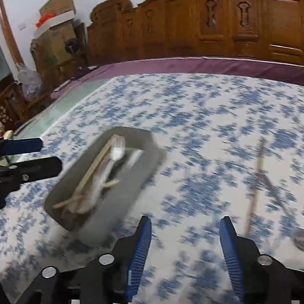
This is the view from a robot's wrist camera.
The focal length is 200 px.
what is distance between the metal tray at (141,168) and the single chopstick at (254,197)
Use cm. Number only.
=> 17.5
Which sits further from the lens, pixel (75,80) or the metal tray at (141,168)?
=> pixel (75,80)
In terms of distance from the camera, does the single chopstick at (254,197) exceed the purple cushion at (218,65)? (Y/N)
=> N
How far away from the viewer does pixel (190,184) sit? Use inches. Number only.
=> 11.7
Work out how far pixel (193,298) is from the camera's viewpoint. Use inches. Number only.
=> 6.8
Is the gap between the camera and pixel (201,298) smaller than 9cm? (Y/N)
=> N
